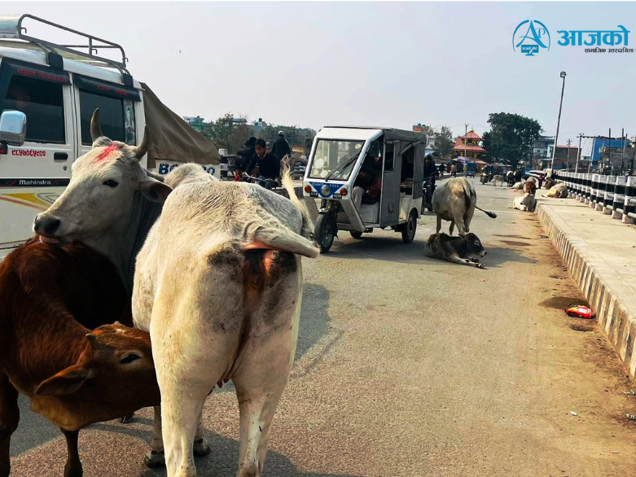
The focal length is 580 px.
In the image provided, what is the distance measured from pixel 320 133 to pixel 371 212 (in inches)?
68.9

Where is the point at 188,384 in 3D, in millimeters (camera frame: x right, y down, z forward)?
(-459, 518, 2068)

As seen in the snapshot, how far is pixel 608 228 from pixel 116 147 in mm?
11301

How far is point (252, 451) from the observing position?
2143 millimetres

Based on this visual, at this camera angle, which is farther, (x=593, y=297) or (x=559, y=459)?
(x=593, y=297)

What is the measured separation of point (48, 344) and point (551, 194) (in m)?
27.5

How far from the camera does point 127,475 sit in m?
3.00

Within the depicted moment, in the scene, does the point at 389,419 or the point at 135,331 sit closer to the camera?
the point at 135,331

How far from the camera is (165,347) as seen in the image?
2089mm

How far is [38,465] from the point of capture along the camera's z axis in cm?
306

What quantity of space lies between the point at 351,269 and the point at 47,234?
583cm

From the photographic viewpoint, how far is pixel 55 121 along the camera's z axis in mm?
5139

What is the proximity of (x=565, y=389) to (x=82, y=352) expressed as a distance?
3.59 metres

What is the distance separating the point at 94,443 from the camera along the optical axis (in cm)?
334

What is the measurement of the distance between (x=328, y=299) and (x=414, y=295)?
1.14 metres

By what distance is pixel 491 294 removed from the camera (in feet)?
24.5

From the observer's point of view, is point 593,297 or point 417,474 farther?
point 593,297

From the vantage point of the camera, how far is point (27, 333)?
2.52 meters

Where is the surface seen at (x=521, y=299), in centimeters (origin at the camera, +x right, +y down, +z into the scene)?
(254, 76, 727)

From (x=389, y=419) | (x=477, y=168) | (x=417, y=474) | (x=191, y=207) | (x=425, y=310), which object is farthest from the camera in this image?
(x=477, y=168)

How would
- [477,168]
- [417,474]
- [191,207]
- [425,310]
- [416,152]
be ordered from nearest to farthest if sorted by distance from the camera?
[191,207]
[417,474]
[425,310]
[416,152]
[477,168]

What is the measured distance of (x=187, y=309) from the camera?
2025mm

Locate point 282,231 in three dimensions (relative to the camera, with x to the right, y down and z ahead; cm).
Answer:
(-12, -2, 202)
